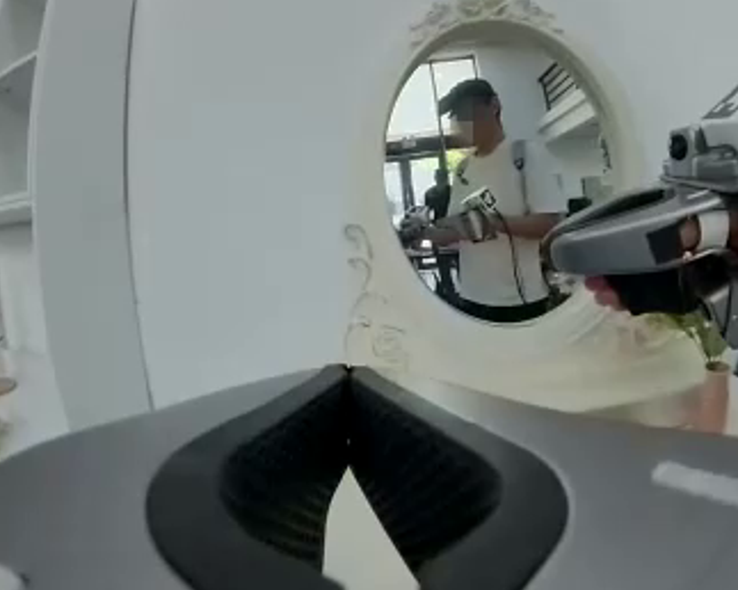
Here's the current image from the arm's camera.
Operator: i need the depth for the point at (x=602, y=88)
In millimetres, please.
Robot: Roughly 492 mm from the viewpoint.
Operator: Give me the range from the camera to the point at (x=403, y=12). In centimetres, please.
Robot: 50.8 cm.
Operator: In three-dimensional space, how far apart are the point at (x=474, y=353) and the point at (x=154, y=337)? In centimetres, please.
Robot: Just about 68.6 cm.
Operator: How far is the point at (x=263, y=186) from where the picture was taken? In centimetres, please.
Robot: Close to 63.1 cm.
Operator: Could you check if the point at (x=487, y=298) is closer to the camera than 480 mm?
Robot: Nope
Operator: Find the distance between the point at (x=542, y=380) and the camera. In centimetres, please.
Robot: 62.1 cm from the camera.
